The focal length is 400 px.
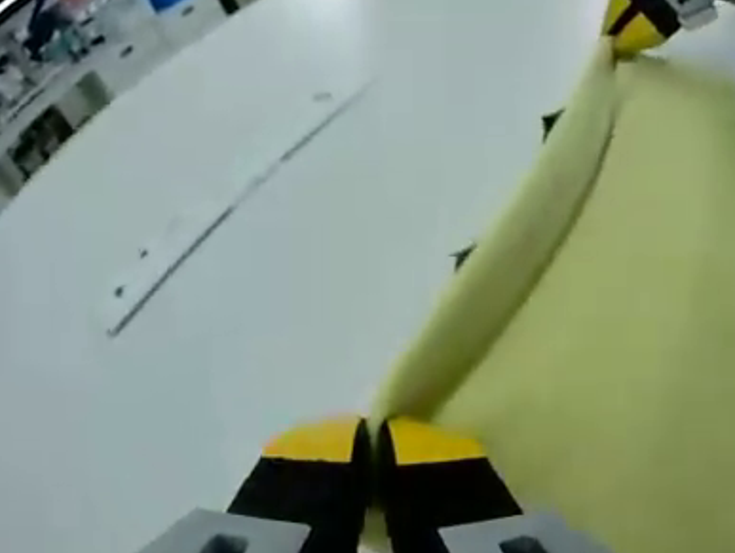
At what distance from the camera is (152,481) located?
0.527ft

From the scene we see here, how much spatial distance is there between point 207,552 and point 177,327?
0.597ft

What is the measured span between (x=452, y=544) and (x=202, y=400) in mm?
157

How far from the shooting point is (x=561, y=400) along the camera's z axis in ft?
0.416

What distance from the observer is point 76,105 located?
10.619 ft

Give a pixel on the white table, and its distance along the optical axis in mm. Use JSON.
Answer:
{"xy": [126, 409], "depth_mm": 191}

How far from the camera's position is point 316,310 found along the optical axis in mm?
196

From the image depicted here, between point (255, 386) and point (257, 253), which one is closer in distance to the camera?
point (255, 386)

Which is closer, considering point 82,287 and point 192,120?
point 82,287

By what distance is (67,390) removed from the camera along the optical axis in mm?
212

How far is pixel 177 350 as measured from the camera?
8.10 inches

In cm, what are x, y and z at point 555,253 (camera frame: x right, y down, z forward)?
(8.3, -0.9, 16.4)

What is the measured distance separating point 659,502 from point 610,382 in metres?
0.050

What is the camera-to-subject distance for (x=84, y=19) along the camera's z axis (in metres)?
3.539

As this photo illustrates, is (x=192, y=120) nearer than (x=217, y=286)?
No

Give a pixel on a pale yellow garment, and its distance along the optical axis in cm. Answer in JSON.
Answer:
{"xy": [658, 314], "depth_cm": 13.0}

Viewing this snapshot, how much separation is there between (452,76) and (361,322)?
0.223 m

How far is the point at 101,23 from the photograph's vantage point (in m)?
1.522

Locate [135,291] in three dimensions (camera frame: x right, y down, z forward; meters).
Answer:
(-0.160, 0.013, 0.246)
